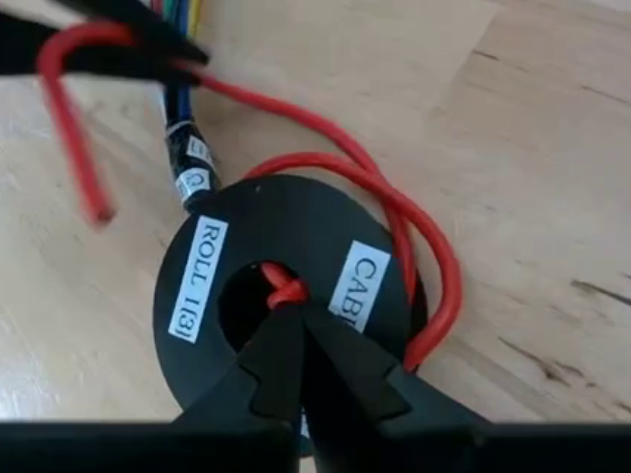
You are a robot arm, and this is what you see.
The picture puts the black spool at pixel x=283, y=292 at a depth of 0.107 meters.
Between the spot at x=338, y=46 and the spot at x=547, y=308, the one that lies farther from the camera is the spot at x=338, y=46.
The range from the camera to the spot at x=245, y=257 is 0.113 meters.
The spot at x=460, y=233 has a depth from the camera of 0.119 meters.
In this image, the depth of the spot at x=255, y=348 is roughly 0.077 meters.
